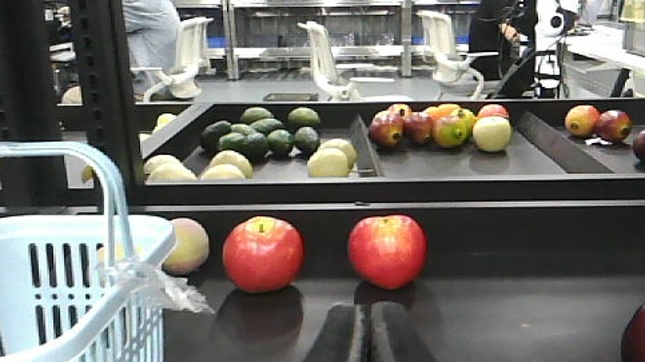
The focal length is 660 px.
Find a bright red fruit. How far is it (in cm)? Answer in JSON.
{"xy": [263, 253], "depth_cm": 77.9}
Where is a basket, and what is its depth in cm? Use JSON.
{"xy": [35, 355], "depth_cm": 39.2}
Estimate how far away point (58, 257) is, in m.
0.636
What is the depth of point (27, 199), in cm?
95.4
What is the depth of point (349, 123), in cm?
168.0
